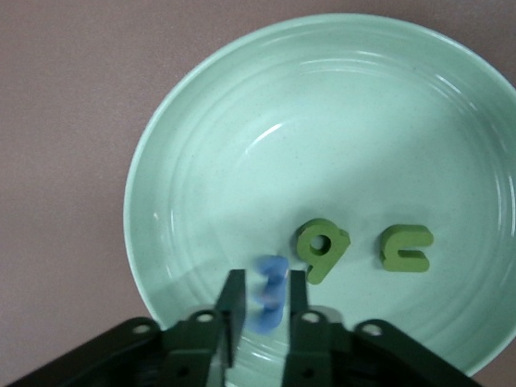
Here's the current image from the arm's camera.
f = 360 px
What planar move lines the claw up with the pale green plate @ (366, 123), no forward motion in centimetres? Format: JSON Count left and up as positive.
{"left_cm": -4.8, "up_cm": 8.3}
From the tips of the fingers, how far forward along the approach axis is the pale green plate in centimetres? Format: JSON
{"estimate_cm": 1.6}
